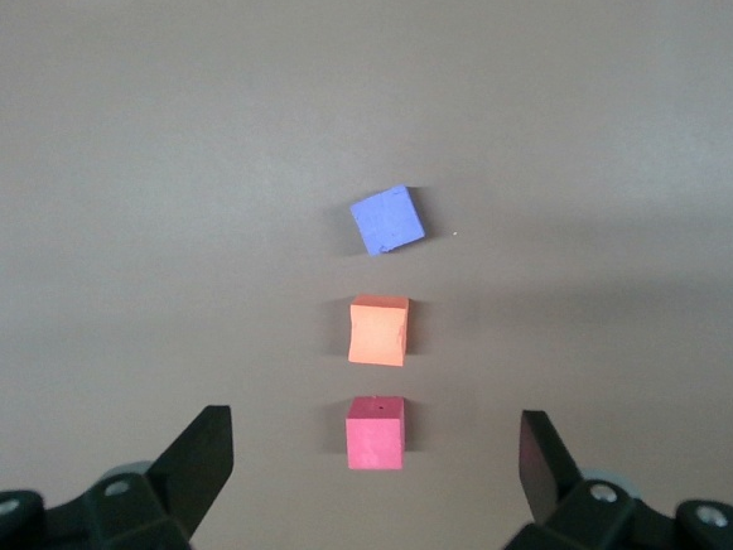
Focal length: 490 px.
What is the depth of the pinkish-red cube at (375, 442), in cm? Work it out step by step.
True span ≈ 8.0 cm
Edges: (375, 396), (375, 469)
Span in pixels = 469 - 396 = 73 px
Depth = focal length · true span / span in pixels = 490 · 8.0 / 73 = 53.7 cm
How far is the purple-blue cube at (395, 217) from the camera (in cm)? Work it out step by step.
True span ≈ 6.4 cm
Edges: (359, 232), (417, 209)
Span in pixels = √((417 - 359)² + (232 - 209)²) = 62 px
Depth = focal length · true span / span in pixels = 490 · 6.4 / 62 = 50.6 cm
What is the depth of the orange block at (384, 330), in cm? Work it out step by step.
True span ≈ 6.1 cm
Edges: (351, 328), (407, 332)
Span in pixels = √((407 - 351)² + (332 - 328)²) = 56 px
Depth = focal length · true span / span in pixels = 490 · 6.1 / 56 = 53.4 cm
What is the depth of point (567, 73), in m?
0.542
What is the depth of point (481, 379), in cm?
58.3
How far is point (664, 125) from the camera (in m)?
0.542
